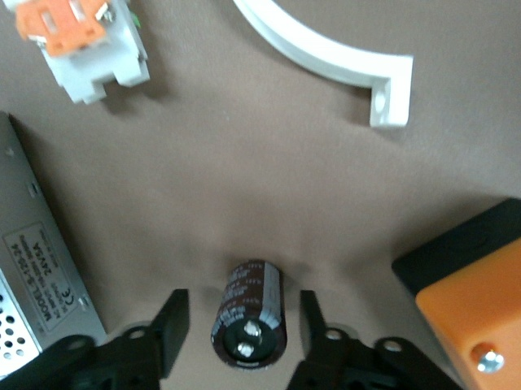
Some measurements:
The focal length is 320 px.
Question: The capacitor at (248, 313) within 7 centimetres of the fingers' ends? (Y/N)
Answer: Y.

